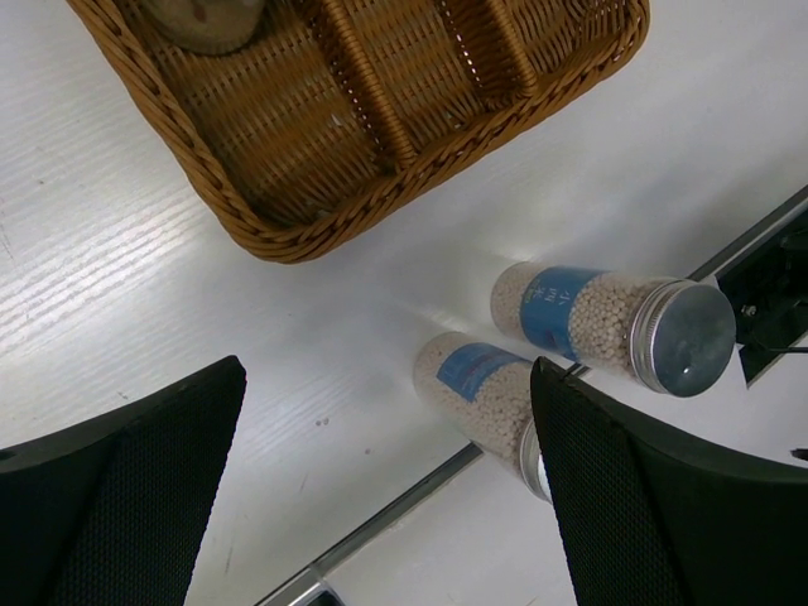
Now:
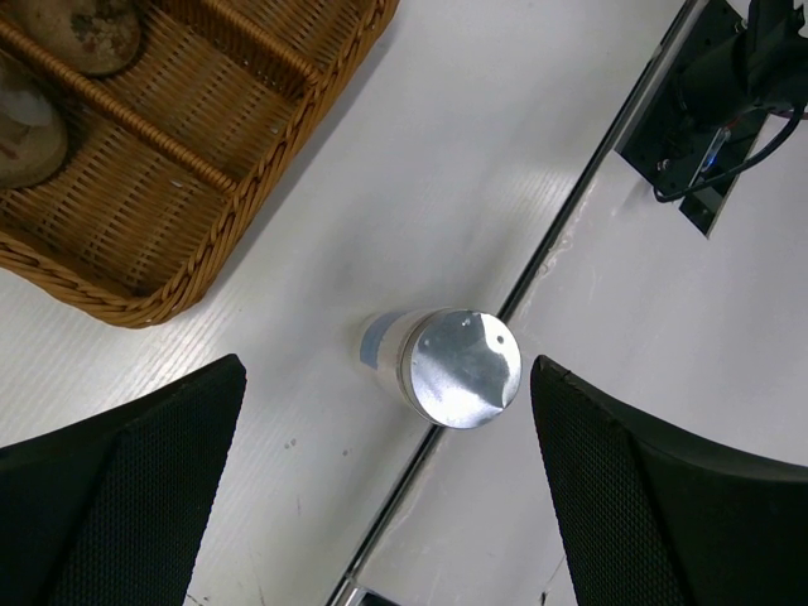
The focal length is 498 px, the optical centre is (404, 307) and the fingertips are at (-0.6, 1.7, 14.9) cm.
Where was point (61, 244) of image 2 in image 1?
[200, 126]
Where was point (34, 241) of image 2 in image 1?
[185, 115]
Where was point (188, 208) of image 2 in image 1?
[337, 150]
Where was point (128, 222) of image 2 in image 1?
[273, 134]
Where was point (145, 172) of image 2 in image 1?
[313, 92]
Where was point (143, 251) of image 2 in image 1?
[276, 172]
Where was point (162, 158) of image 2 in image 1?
[335, 87]
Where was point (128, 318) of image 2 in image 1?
[258, 245]
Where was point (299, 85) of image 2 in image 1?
[497, 85]
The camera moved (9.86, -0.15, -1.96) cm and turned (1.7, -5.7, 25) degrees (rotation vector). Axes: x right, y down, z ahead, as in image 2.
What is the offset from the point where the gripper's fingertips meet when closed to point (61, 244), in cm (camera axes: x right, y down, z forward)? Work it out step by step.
In image 1: (200, 126)
Lens distortion: small
Corrected for the turn = (200, 126) rotated by (-1.7, 5.7, -25) degrees = (205, 237)
Parallax in x = 205 - 61 = 144 px
Pixels from centre = 205 - 404 = -199 px
Depth = (focal length × move right - pixels from centre × move ahead) / parallax = (498 × 9.86 - (-199) × (-1.96)) / 144 = (4910.28 - 390.04) / 144 = 4520.24 / 144 = 31.4 cm
Right of the camera ≈ -21.9 cm
Down from the camera ≈ -4.0 cm
From the fingertips = (right, down, depth) - fingertips = (-21.9, -4.0, 31.4) - (-0.6, 1.7, 14.9) = (-21.3, -5.7, 16.5) cm
If I closed now, would that point be between the fingertips? no
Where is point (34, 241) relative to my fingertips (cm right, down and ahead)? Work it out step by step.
In image 1: (185, 115)
Lens distortion: small
Corrected for the turn = (185, 115) rotated by (-1.7, 5.7, -25) degrees = (188, 233)
Parallax in x = 188 - 34 = 154 px
Pixels from centre = 188 - 404 = -216 px
Depth = (focal length × move right - pixels from centre × move ahead) / parallax = (498 × 9.86 - (-216) × (-1.96)) / 154 = (4910.28 - 423.36) / 154 = 4486.92 / 154 = 29.1 cm
Right of the camera ≈ -21.9 cm
Down from the camera ≈ -3.9 cm
From the fingertips = (right, down, depth) - fingertips = (-21.9, -3.9, 29.1) - (-0.6, 1.7, 14.9) = (-21.3, -5.6, 14.2) cm
If I closed now, would that point be between the fingertips? no
